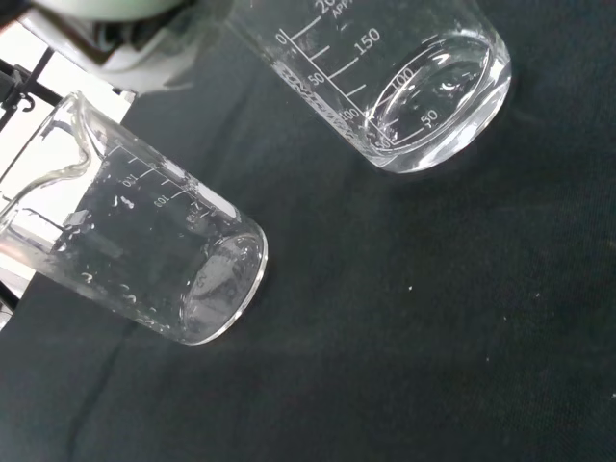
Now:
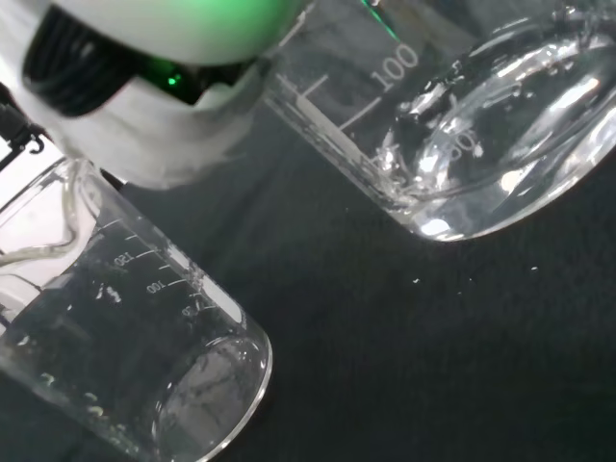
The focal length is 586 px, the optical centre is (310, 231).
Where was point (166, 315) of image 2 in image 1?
[174, 219]
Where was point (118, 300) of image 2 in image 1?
[132, 206]
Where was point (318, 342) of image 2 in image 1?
[303, 228]
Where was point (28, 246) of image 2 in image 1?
[50, 171]
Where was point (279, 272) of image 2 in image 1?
[266, 179]
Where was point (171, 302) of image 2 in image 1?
[176, 208]
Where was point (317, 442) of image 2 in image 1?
[309, 302]
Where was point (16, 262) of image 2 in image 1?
[42, 184]
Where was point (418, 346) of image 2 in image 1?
[381, 217]
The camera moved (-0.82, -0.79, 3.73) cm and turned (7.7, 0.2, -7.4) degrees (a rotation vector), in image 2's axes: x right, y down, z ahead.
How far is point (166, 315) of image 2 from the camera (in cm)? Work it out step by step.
Same point in image 1: (174, 219)
Lens distortion: small
Corrected for the turn = (174, 219) rotated by (-7.7, -0.2, 7.4) degrees = (169, 280)
Parallax in y = 280 - 315 = -35 px
Pixels from centre = 280 - 231 = 49 px
Depth = (focal length × move down - pixels from centre × move ahead) / parallax = (586 × (-0.79) - 49 × 3.73) / (-35) = (-462.94 - 182.77) / (-35) = -645.71 / (-35) = 18.4 cm
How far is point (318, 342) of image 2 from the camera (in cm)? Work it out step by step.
Same point in image 1: (303, 228)
Lens distortion: small
Corrected for the turn = (303, 228) rotated by (-7.7, -0.2, 7.4) degrees = (296, 306)
Parallax in y = 306 - 342 = -36 px
Pixels from centre = 306 - 231 = 75 px
Depth = (focal length × move down - pixels from centre × move ahead) / parallax = (586 × (-0.79) - 75 × 3.73) / (-36) = (-462.94 - 279.75) / (-36) = -742.69 / (-36) = 20.6 cm
